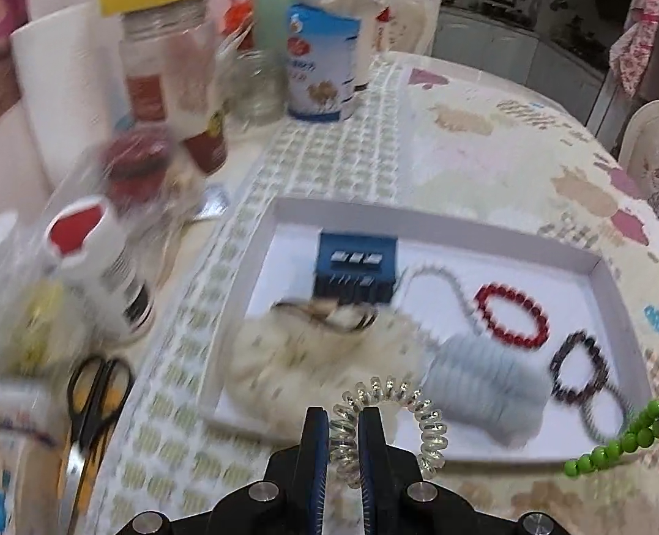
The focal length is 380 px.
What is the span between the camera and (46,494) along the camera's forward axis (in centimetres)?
16.2

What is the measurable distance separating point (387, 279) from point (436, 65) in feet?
2.534

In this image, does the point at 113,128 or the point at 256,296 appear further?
the point at 113,128

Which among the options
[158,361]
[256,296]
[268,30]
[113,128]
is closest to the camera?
[158,361]

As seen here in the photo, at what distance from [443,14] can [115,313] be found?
332.2cm

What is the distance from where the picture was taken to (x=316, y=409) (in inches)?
4.52

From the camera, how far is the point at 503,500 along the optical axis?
0.190 metres

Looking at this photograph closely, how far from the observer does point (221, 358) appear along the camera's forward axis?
232 millimetres

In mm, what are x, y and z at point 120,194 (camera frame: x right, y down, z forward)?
(-193, -74, 309)

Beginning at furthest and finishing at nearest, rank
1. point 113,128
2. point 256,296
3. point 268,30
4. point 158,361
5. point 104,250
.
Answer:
point 268,30 → point 113,128 → point 256,296 → point 158,361 → point 104,250

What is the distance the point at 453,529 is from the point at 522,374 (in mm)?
172

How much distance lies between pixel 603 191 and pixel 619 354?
34.1cm

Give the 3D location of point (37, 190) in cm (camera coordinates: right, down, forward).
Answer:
(-30.4, -9.4, 30.2)

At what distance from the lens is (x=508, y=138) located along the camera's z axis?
0.543 m

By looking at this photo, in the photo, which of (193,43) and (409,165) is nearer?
(193,43)

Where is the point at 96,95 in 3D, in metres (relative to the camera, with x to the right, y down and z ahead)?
(-0.227, -0.178, 0.291)

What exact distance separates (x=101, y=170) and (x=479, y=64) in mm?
3351

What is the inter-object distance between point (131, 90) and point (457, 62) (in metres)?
3.224

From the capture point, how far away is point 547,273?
33.2 cm

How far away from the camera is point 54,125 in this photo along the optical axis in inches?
10.63

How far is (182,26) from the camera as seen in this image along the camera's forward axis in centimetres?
30.1

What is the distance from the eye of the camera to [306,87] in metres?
0.482

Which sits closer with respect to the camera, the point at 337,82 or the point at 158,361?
the point at 158,361
